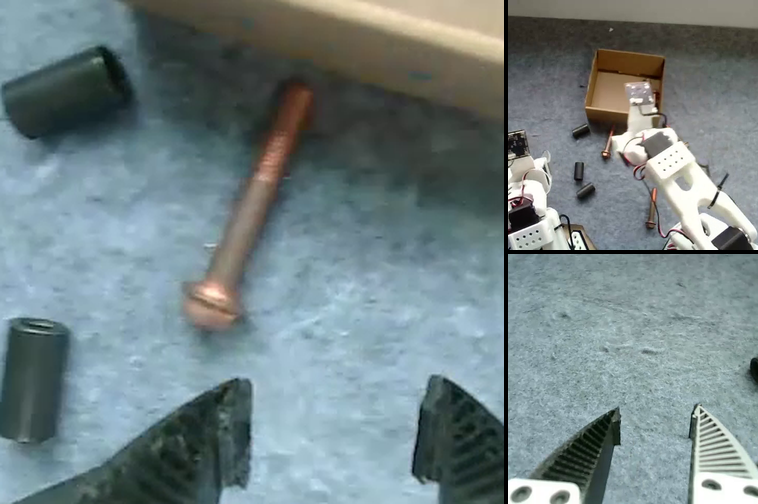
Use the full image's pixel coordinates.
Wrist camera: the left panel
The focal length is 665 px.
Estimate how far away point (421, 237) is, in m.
0.189
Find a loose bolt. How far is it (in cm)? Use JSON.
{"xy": [254, 207], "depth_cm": 18.8}
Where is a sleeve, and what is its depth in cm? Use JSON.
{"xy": [33, 377], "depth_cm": 19.5}
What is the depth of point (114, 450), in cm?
20.7
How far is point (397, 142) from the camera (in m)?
0.189
